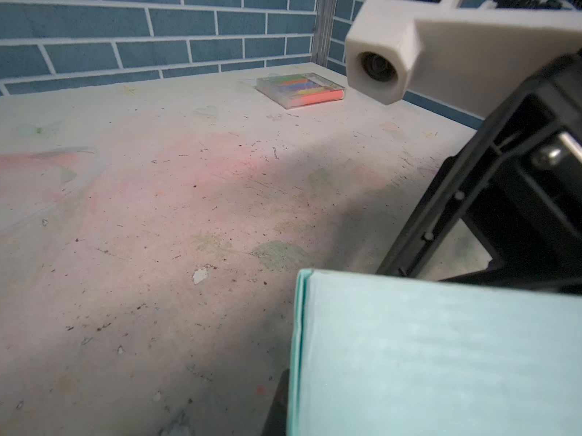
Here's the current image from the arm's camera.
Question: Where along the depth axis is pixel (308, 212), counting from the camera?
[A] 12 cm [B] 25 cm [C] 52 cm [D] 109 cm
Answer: [B] 25 cm

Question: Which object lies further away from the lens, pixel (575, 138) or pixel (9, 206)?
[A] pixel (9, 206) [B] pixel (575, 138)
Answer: [A] pixel (9, 206)

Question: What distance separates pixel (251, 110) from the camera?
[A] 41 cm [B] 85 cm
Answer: [A] 41 cm

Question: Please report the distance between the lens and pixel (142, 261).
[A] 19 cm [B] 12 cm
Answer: [A] 19 cm

